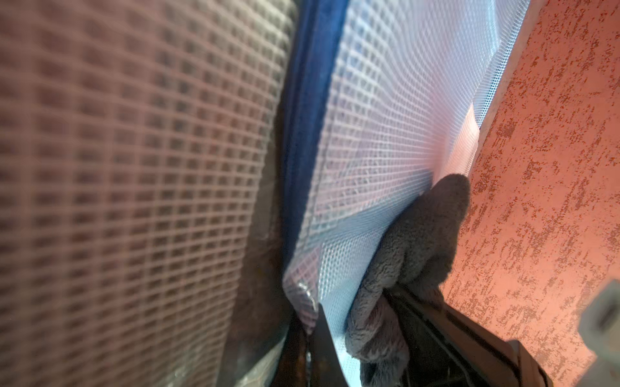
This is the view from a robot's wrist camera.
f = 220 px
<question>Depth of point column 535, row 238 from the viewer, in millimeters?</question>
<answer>It's roughly 514 millimetres from the lens.</answer>
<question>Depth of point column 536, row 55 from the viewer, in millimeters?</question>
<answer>It's roughly 490 millimetres from the lens.</answer>
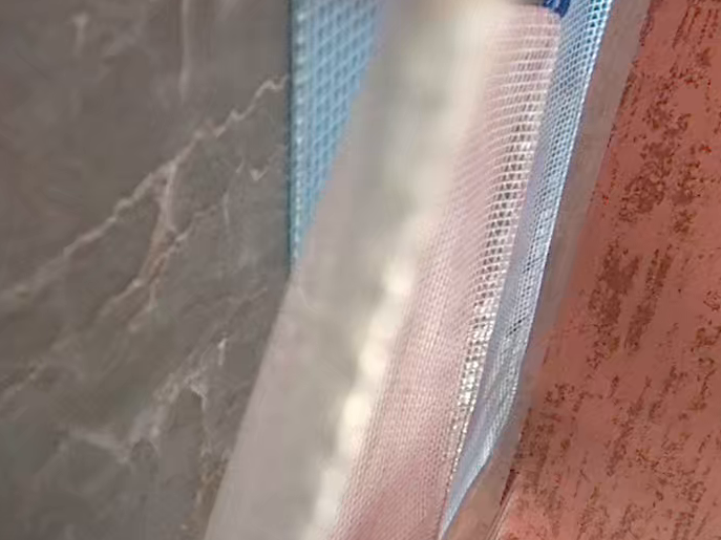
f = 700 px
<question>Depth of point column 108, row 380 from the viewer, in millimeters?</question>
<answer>It's roughly 81 millimetres from the lens.</answer>
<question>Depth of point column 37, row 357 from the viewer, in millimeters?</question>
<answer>It's roughly 68 millimetres from the lens.</answer>
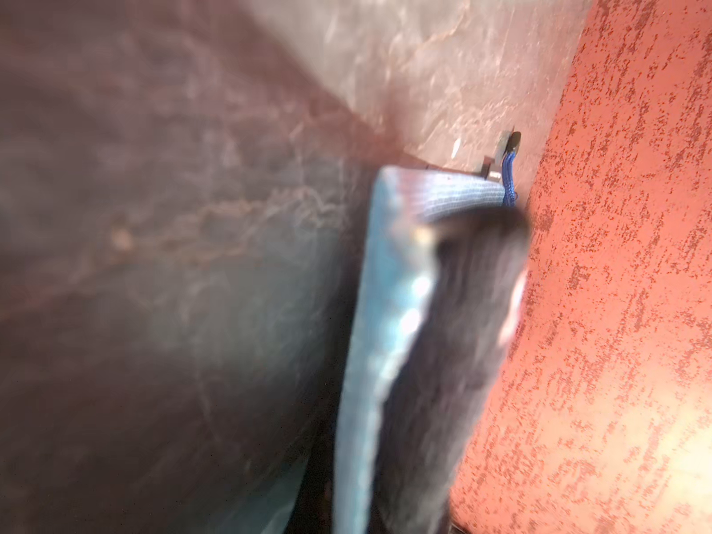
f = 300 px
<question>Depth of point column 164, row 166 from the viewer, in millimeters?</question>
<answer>It's roughly 35 millimetres from the lens.</answer>
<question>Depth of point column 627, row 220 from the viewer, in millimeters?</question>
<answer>It's roughly 497 millimetres from the lens.</answer>
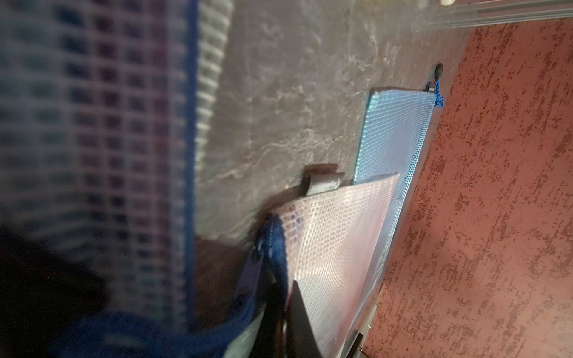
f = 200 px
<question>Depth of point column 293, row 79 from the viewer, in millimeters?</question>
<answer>It's roughly 65 millimetres from the lens.</answer>
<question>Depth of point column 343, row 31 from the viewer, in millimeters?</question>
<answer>It's roughly 79 millimetres from the lens.</answer>
